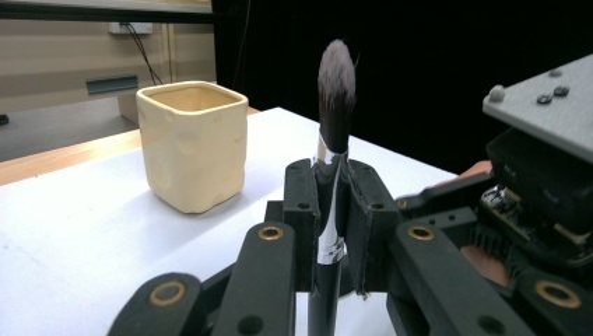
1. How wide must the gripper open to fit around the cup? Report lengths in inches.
4 inches
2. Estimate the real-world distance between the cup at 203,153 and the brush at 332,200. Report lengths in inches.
8 inches
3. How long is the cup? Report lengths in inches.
5 inches
